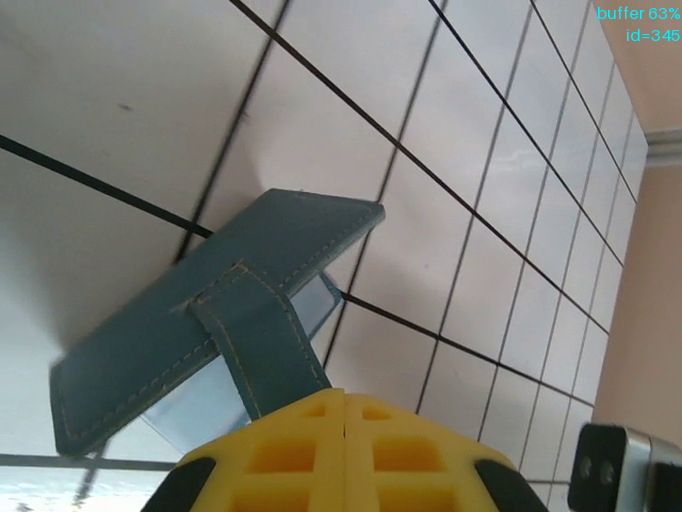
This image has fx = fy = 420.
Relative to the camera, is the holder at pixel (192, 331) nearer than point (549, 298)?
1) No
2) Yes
2
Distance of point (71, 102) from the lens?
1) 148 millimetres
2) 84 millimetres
1
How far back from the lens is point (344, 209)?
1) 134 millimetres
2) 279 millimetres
1
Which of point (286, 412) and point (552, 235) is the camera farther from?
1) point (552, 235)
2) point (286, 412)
1
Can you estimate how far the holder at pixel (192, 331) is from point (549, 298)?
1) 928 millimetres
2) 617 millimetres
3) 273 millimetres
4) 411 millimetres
4
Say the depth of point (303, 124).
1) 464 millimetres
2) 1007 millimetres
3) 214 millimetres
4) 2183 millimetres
3
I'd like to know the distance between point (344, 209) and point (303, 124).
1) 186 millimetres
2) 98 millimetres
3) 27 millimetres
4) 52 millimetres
2
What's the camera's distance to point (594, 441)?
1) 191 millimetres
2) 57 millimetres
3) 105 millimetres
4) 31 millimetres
1
